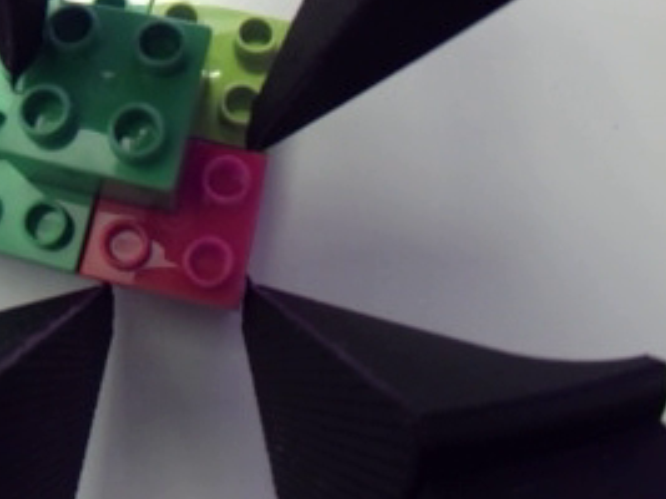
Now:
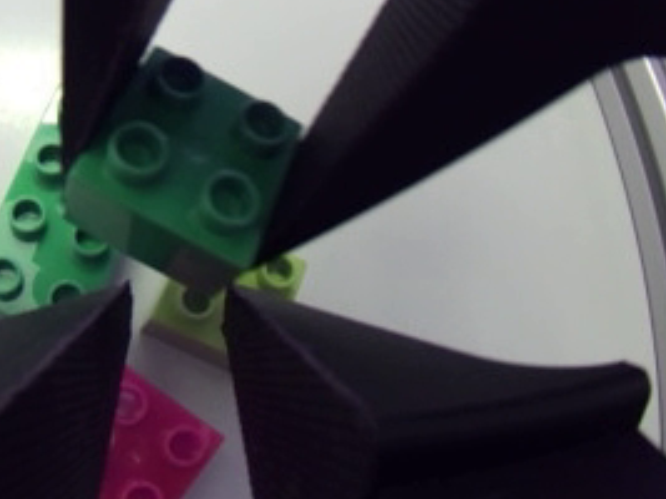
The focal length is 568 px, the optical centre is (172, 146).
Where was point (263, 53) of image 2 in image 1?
out of view
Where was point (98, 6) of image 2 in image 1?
moved
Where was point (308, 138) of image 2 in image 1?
moved
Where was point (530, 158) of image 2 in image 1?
out of view
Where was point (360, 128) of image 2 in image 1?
on the gripper
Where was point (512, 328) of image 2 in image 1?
[594, 35]
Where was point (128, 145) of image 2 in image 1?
moved
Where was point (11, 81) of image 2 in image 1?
out of view
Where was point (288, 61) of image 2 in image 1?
out of view
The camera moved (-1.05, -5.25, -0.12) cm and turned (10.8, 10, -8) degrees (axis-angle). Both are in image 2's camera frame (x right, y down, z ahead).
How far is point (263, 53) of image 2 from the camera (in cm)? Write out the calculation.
In image 1: out of view, so can't triangulate
Estimated depth ≈ 19.6 cm
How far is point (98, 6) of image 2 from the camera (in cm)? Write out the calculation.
In image 1: it moved, so can't triangulate
Estimated depth ≈ 7.0 cm
